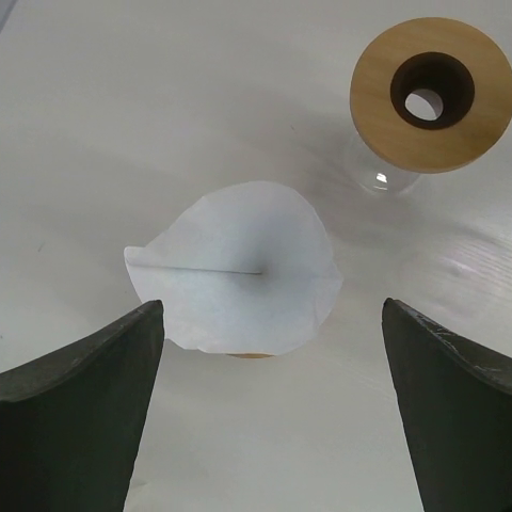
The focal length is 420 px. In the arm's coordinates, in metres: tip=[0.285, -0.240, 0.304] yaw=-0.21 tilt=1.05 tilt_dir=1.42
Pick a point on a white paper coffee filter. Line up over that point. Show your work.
White paper coffee filter: at (221, 287)
Spot straight below the gripper: (288, 314)
Offset right in the picture ~ -0.036 m
Offset up in the picture ~ 0.015 m
Picture right, in the arm's axes = (cos(yaw), sin(yaw)) = (cos(-0.21), sin(-0.21)) = (0.978, -0.208)
Picture up, in the arm's axes = (-sin(yaw), cos(yaw)) = (0.208, 0.978)
Move = offset right * picture right + offset up * picture up = -0.036 * (0.978, -0.208) + 0.015 * (0.208, 0.978) = (-0.032, 0.022) m
New position = tip + move = (0.285, -0.240) + (-0.032, 0.022) = (0.253, -0.218) m
Distance to move = sqrt((-0.032)**2 + 0.022**2) = 0.039 m
Lined up to begin with (within 0.02 m)? 0.039 >= 0.02, so no
